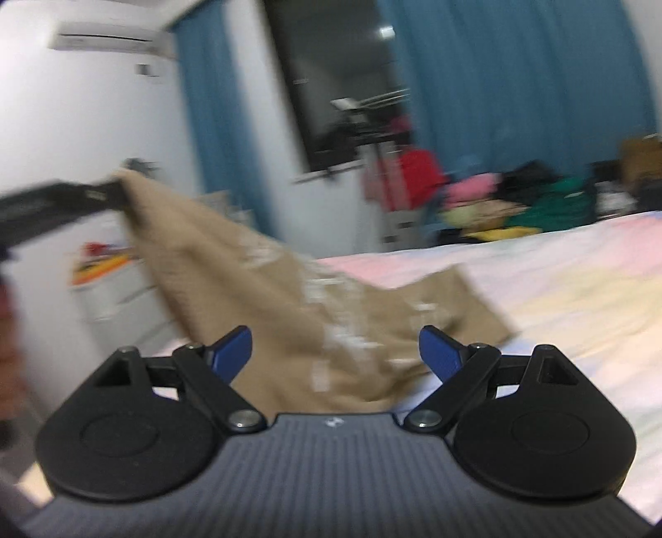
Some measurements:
- Which one is closer up, the pastel bed at pixel (559, 290) or the spot at (242, 111)? Reply in plain English.
- Of the spot at (242, 111) and the pastel bed at pixel (559, 290), the one nearer the lens is the pastel bed at pixel (559, 290).
- Please report the distance between the lens and the spot at (225, 134). Reply in plain English.
- From the viewpoint of this photo, the spot at (225, 134) is 1.94 meters away.
- Out of the spot at (591, 349) and the spot at (273, 165), which one is the farther away? Reply in plain English.
- Between the spot at (591, 349) and the spot at (273, 165), the one lying at greater depth is the spot at (273, 165).
